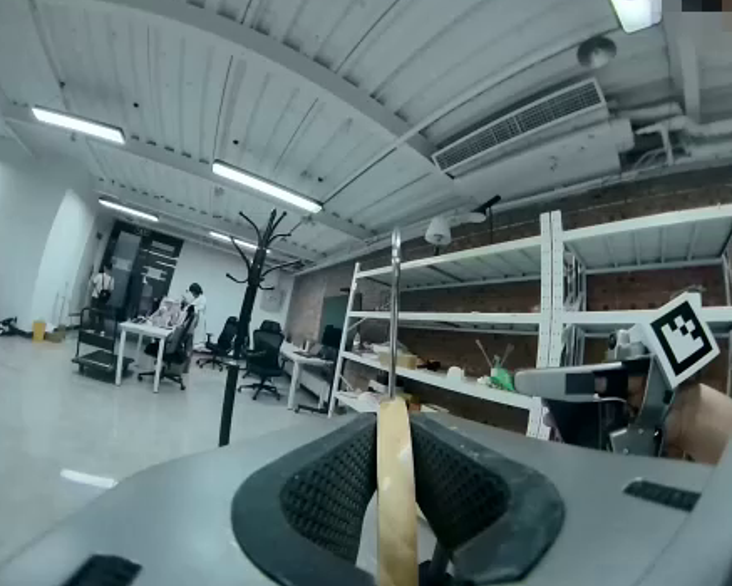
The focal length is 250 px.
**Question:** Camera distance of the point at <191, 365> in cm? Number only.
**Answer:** 432

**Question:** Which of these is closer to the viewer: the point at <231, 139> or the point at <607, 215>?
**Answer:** point at <607, 215>

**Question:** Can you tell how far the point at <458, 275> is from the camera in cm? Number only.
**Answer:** 212

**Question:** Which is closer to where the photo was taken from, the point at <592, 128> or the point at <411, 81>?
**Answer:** point at <592, 128>

